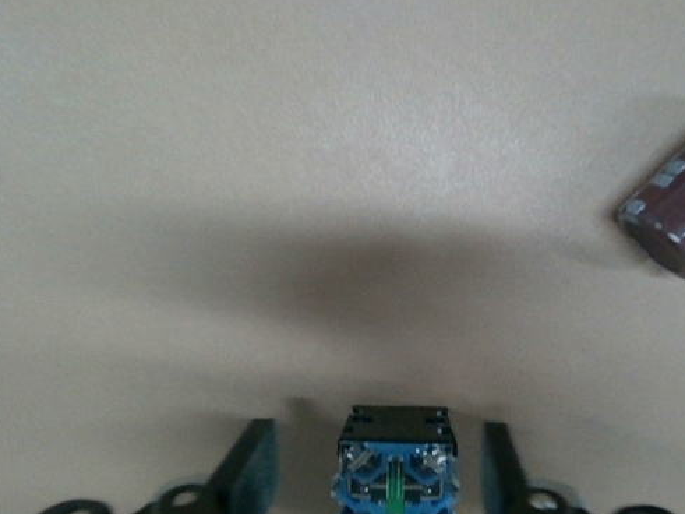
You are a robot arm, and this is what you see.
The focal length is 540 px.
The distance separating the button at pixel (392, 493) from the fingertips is 1.4 cm.
